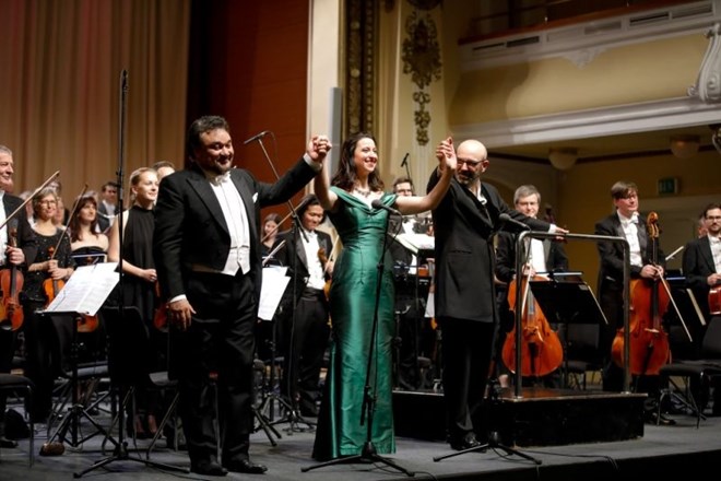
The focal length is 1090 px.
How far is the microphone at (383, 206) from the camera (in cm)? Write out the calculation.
Edges: (371, 203), (403, 215)
Actual size across the line of sight ≈ 14.2 cm
Size in pixels = √((403 - 371)² + (215 - 203)²) = 34 px
Distance = focal length · actual size / size in pixels = 1090 · 14.2 / 34 = 455.2 cm
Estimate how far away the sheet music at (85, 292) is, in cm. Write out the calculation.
Edges: (42, 312), (117, 263)
Actual size across the line of sight ≈ 41.7 cm
Size in pixels = √((117 - 42)² + (312 - 263)²) = 90 px
Distance = focal length · actual size / size in pixels = 1090 · 41.7 / 90 = 505.0 cm
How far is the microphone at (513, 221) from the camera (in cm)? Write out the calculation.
Edges: (499, 214), (528, 230)
Actual size across the line of sight ≈ 15.4 cm
Size in pixels = √((528 - 499)² + (230 - 214)²) = 33 px
Distance = focal length · actual size / size in pixels = 1090 · 15.4 / 33 = 508.7 cm
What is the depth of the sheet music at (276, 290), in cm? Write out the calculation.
Edges: (276, 265), (269, 321)
Actual size across the line of sight ≈ 30.6 cm
Size in pixels = √((276 - 269)² + (321 - 265)²) = 56 px
Distance = focal length · actual size / size in pixels = 1090 · 30.6 / 56 = 595.6 cm
